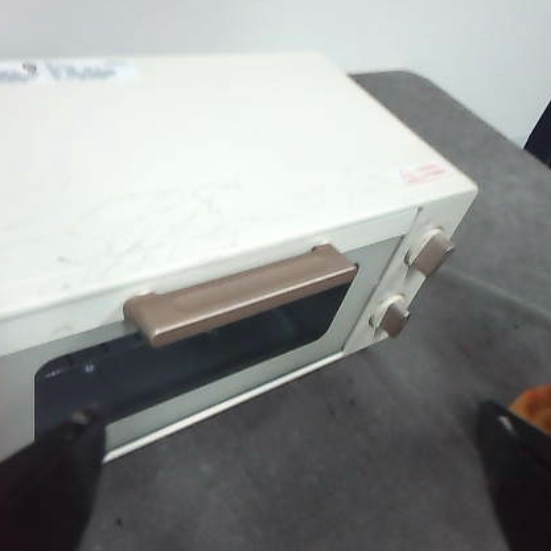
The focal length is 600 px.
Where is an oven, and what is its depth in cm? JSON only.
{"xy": [149, 185], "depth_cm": 33.2}
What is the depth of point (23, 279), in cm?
26.2
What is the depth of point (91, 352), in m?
0.306
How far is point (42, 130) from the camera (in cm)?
33.9
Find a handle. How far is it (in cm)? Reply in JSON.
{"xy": [242, 293], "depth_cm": 31.1}
